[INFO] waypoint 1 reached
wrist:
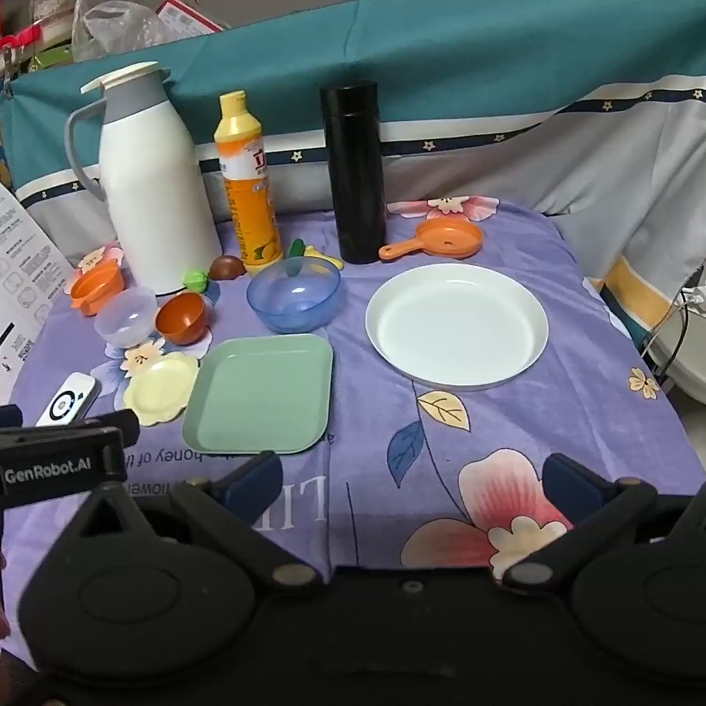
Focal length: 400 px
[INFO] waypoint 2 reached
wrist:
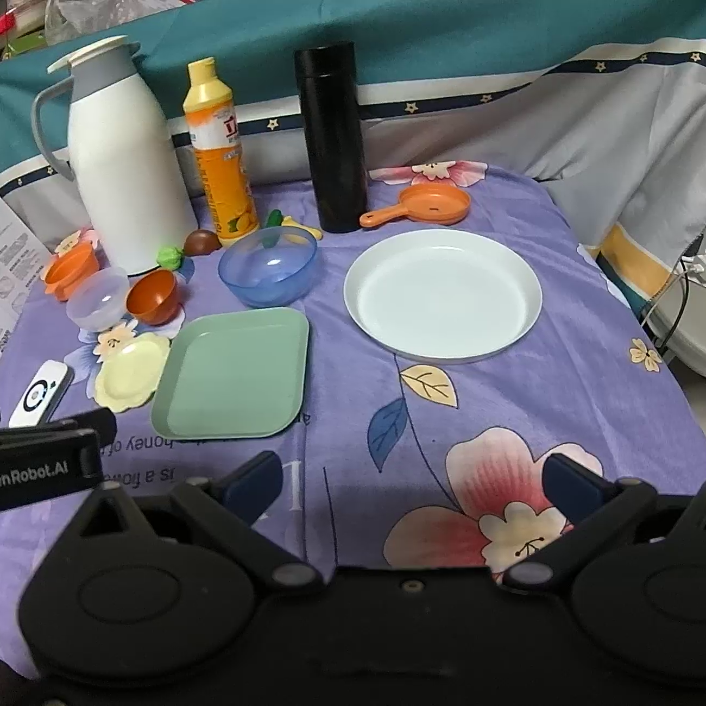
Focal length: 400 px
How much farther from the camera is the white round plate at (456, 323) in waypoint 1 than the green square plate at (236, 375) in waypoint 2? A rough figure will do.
9 centimeters.
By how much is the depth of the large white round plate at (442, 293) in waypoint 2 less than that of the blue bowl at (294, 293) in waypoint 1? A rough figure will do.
8 centimeters.
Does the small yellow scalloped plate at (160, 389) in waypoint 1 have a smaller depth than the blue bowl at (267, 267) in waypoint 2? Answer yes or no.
Yes.
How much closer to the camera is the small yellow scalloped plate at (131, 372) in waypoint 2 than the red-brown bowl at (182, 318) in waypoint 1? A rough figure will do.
9 centimeters.
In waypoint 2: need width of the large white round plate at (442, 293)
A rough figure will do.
About 19 centimeters.
